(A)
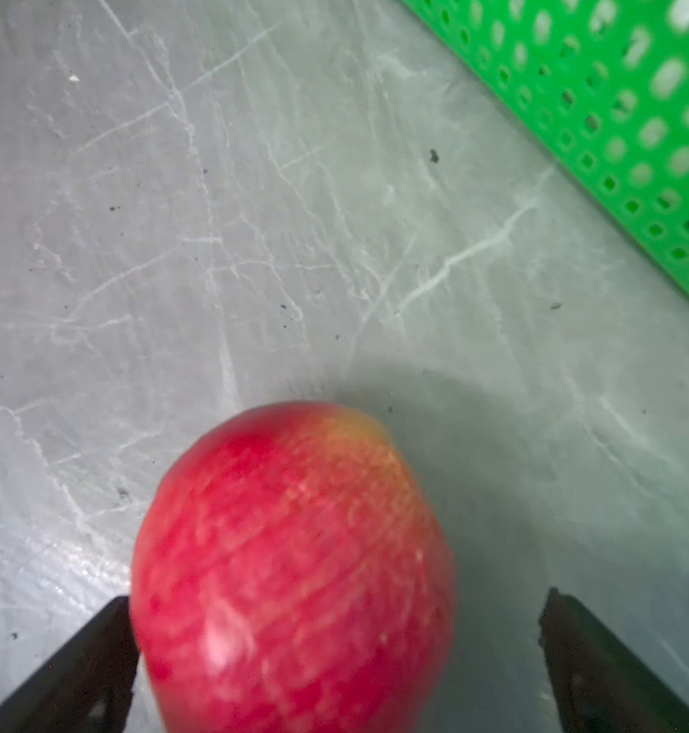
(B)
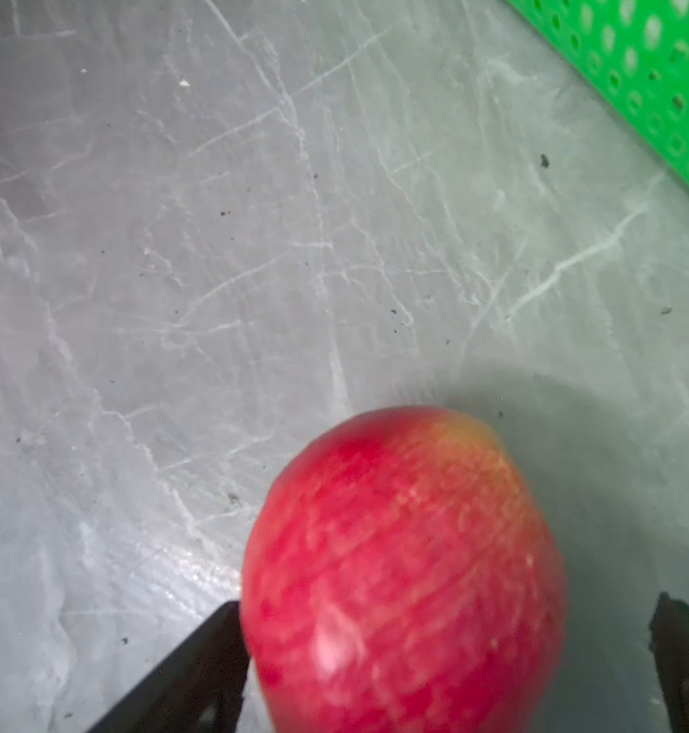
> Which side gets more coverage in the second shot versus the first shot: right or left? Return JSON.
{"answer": "left"}
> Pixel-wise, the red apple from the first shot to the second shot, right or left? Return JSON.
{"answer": "right"}
